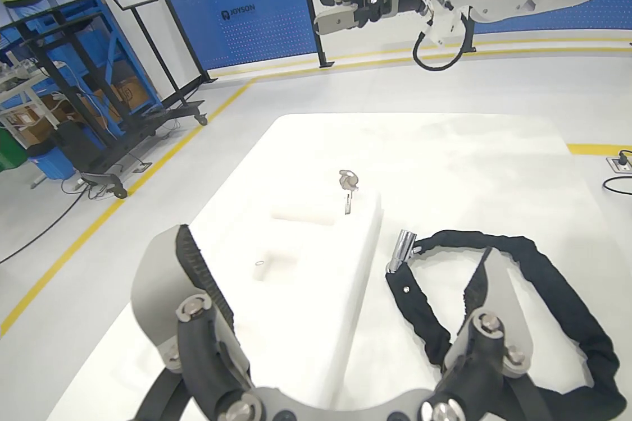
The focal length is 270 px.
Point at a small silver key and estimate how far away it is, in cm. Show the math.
Location: (348, 180)
Endpoints: (348, 170), (350, 211)
Size in the image = sqrt((350 - 348)^2 + (211 - 170)^2) = 41 px
Real size: about 5.4 cm
Distance from the camera = focal length * real size / size in the image = 270 * 5.4 / 41 = 35.6 cm
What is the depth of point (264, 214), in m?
0.406
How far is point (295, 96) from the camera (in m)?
2.320
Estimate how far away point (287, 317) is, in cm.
28.2
